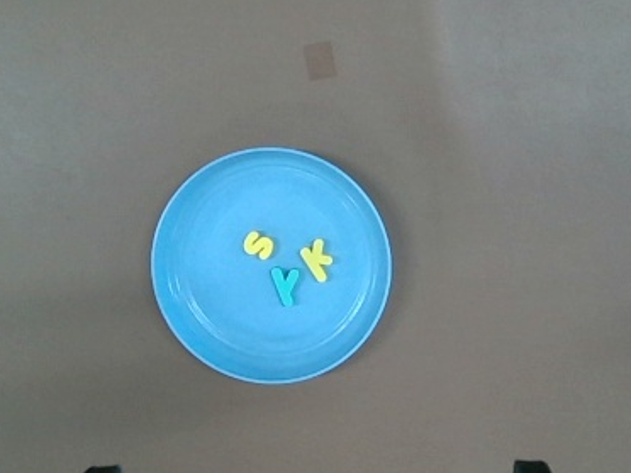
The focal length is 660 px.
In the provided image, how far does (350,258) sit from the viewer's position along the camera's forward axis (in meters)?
0.56

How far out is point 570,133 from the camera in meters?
0.54

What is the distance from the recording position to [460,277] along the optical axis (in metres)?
0.56

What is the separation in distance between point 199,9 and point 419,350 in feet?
1.13

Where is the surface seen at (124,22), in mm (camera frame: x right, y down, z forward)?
(-157, -177, 554)

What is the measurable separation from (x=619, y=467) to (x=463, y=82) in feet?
1.22

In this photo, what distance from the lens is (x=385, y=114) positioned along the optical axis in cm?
54.9

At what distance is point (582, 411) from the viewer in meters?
0.57

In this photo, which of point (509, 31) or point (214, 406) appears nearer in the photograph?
point (509, 31)

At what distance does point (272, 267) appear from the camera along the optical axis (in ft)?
1.85

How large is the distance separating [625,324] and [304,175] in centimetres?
30.8

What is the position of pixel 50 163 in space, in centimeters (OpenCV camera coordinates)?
(-22.4, -6.2, 57.2)

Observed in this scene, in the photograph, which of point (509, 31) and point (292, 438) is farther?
point (292, 438)

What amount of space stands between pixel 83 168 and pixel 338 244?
0.738 ft

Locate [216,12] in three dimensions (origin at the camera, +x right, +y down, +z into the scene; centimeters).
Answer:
(-8.1, -18.6, 54.8)

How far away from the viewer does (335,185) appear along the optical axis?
1.796 feet

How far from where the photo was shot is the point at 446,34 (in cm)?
53.8

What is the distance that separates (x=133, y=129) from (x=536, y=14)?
352 millimetres

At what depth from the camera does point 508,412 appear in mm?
573

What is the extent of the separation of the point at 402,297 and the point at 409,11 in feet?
0.79
